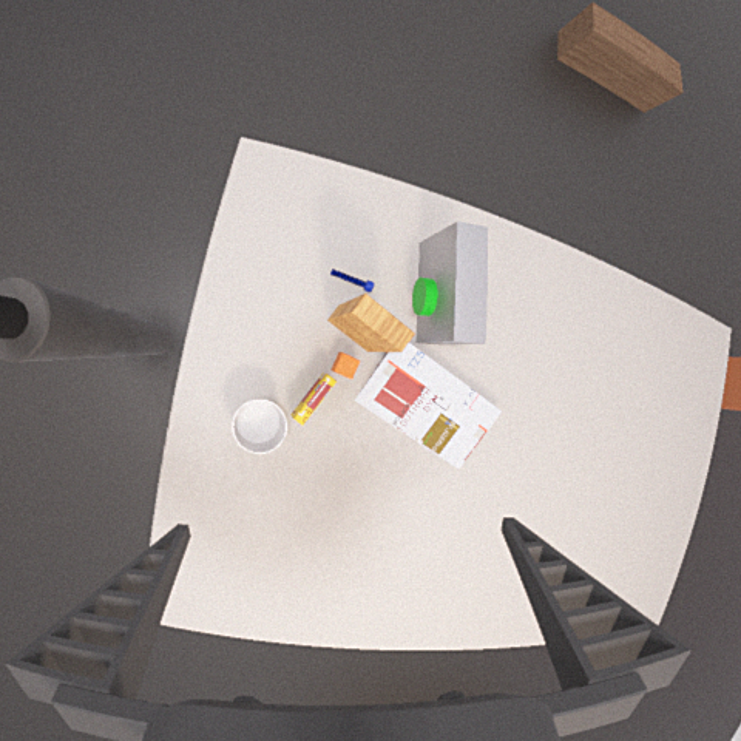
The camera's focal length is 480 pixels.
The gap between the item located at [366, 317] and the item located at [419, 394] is 1.6 centimeters.
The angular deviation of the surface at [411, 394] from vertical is 79°.
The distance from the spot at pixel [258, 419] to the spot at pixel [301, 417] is 5.0 centimeters.
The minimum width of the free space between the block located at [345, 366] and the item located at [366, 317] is 1.4 centimeters.
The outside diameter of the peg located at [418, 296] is 3.9 centimeters.
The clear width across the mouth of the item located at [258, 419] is 5.0 centimeters.
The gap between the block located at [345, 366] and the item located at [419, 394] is 1.9 centimeters.
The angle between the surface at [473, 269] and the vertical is 90°.
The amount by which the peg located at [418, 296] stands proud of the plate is 1.2 centimeters.
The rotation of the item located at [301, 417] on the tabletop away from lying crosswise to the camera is 51°.
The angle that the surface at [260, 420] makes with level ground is 0°.
